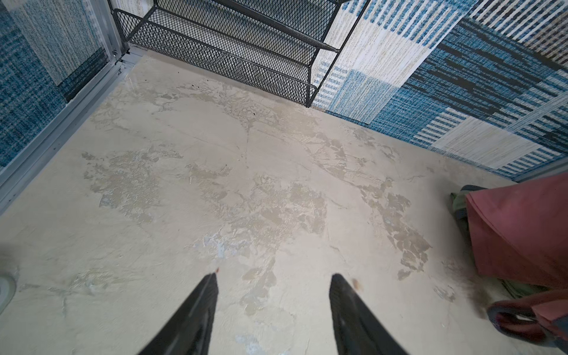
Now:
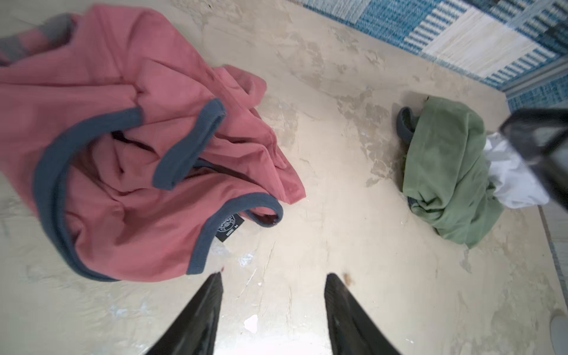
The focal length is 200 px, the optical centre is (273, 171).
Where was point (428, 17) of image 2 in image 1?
[432, 121]
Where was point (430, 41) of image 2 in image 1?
[438, 138]
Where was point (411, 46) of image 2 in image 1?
[420, 141]
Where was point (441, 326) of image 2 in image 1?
out of view
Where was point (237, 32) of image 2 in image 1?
[275, 133]
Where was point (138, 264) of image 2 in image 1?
out of view
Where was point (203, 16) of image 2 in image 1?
[249, 121]
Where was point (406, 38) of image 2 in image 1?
[415, 135]
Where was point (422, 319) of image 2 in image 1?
out of view
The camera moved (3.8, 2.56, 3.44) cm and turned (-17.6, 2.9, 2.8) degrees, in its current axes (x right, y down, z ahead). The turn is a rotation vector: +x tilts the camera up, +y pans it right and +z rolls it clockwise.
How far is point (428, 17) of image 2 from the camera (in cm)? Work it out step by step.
Same point in image 1: (432, 121)
Lens distortion: small, but non-square pixels can throw off triangulation
Estimated depth: about 45.0 cm
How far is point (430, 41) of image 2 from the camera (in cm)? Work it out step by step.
Same point in image 1: (438, 138)
Lens distortion: small, but non-square pixels can throw off triangulation
Estimated depth: about 49.9 cm
